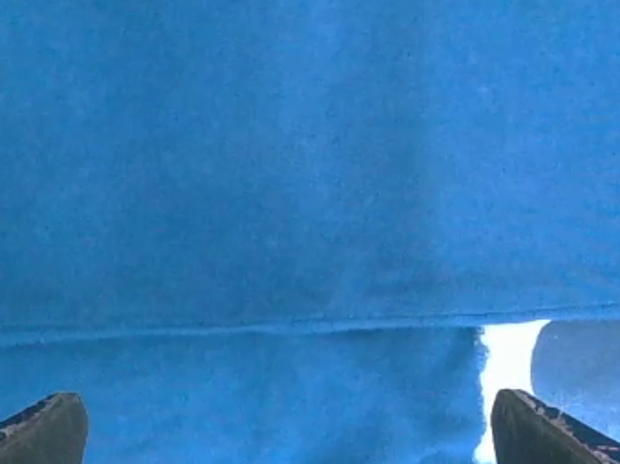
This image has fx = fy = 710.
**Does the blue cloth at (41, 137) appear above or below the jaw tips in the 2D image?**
Above

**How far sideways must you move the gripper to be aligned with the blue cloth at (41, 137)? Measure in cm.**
Left by 6.5 centimetres

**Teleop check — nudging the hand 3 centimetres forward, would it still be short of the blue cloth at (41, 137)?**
Yes

